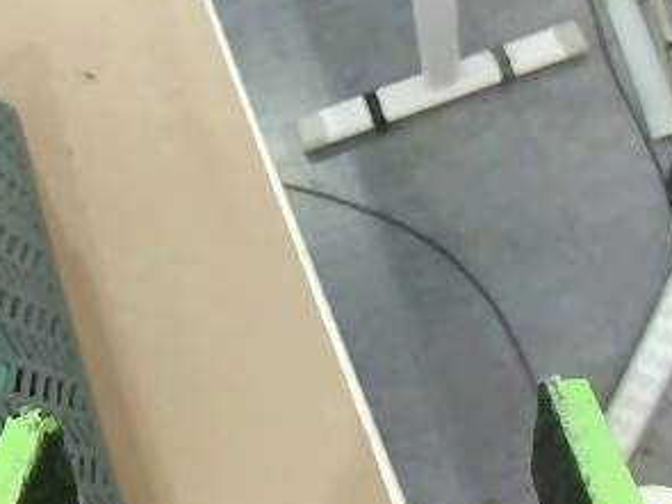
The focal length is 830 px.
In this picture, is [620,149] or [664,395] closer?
[664,395]

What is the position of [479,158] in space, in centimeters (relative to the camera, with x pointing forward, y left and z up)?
(133.1, -23.3, 15.1)

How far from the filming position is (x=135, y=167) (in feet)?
1.324

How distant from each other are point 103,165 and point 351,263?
0.925 metres

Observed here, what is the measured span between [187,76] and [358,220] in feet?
3.055

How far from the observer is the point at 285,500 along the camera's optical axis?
346 millimetres

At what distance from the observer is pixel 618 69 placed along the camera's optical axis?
1.330m

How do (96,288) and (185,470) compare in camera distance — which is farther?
(96,288)

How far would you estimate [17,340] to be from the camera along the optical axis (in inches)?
12.39

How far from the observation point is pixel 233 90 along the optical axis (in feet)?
1.329

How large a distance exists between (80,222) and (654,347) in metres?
0.996

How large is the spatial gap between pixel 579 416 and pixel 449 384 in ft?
3.740

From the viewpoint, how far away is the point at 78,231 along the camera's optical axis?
400mm

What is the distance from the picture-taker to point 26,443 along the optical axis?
0.398 ft

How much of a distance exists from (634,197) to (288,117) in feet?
1.948

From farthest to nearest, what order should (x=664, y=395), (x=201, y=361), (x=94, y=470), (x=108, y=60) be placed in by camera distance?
1. (x=664, y=395)
2. (x=108, y=60)
3. (x=201, y=361)
4. (x=94, y=470)

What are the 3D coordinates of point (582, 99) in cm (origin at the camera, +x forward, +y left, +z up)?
(132.8, -41.1, 25.2)

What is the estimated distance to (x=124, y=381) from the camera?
0.374 m

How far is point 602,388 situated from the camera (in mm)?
1197

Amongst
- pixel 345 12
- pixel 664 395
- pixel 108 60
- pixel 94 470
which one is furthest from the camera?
pixel 345 12

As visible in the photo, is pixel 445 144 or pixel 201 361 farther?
pixel 445 144

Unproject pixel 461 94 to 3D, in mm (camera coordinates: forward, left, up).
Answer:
(1360, -210, 262)

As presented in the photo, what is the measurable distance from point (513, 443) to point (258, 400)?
3.018ft
